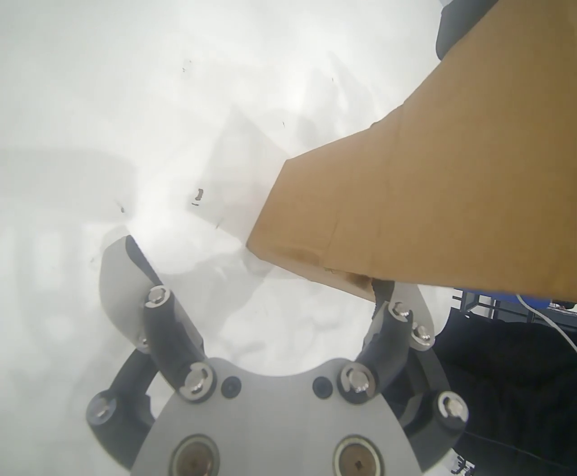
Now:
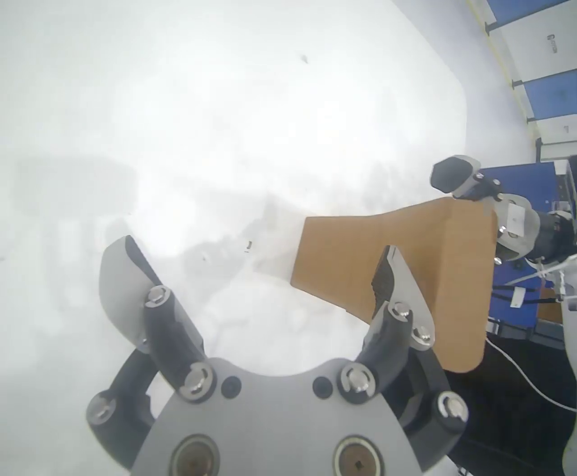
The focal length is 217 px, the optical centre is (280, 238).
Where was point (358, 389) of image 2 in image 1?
on the gripper
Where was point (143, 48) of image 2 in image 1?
out of view
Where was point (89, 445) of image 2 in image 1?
out of view
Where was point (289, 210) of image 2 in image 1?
[259, 150]
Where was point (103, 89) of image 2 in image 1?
out of view
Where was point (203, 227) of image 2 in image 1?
[119, 160]
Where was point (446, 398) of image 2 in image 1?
on the gripper
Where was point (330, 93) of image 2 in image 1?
[313, 2]
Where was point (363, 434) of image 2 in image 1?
on the gripper
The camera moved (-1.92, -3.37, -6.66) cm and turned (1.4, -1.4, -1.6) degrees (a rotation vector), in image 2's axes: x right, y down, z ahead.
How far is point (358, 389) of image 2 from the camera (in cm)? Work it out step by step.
Same point in image 1: it moves with the camera, so can't triangulate
Depth ≈ 5.4 cm
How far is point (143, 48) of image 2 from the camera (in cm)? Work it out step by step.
Same point in image 1: out of view, so can't triangulate
Depth ≈ 14.9 cm
